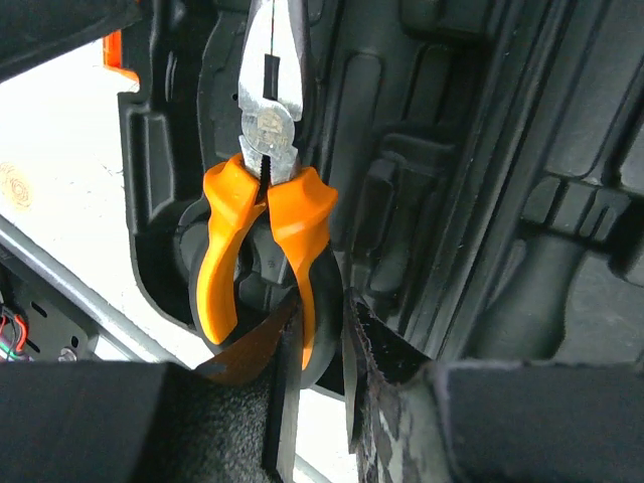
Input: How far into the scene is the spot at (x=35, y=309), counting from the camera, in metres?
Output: 0.278
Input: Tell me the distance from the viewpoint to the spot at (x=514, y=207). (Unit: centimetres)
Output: 13.2
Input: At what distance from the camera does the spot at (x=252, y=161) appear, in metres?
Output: 0.118
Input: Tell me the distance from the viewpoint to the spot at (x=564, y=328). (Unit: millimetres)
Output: 138
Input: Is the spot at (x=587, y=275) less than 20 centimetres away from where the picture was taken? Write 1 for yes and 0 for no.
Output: 1
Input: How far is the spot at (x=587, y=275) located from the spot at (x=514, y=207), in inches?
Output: 1.3
